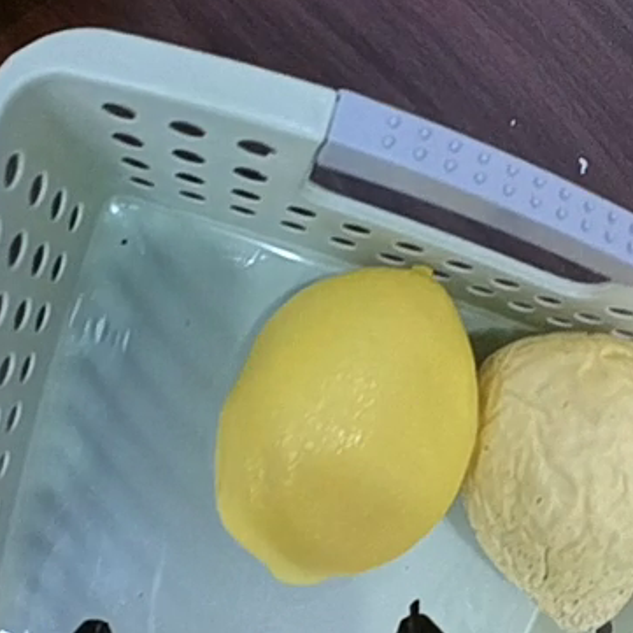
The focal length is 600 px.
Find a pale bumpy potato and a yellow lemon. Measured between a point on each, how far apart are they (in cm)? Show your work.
Pale bumpy potato: pixel (579, 476), depth ≈ 12.1 cm
Yellow lemon: pixel (351, 423), depth ≈ 12.9 cm
Offset across the image ≈ 5.6 cm
Depth offset = 12.9 − 12.1 = 0.8 cm
Straight-line distance = √(offset across the image² + depth offset²) = √(5.6² + 0.8²) = 5.7 cm
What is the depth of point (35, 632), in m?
0.18
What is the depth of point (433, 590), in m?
0.18
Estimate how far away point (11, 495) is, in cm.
17.2
